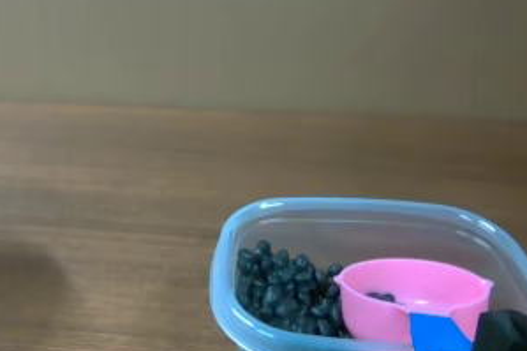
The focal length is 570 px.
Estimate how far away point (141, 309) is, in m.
0.36
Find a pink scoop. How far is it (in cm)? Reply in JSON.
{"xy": [437, 288], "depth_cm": 31.5}
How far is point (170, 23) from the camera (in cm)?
60.6
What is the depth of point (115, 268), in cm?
39.2
